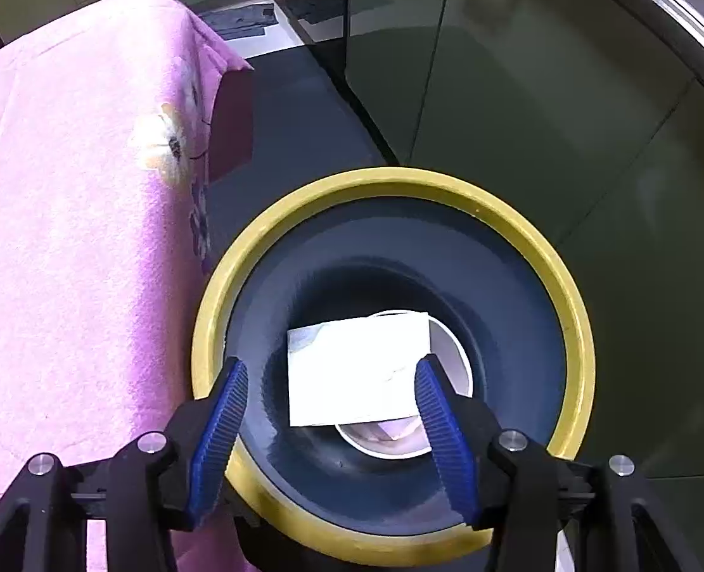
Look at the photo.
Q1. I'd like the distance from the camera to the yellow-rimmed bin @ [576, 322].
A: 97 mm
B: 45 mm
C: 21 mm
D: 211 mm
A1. D: 211 mm

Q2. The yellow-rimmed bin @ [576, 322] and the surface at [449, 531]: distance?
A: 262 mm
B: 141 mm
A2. B: 141 mm

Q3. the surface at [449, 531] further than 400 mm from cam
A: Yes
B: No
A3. B: No

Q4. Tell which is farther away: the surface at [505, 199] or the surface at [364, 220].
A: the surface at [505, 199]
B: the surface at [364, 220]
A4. A: the surface at [505, 199]

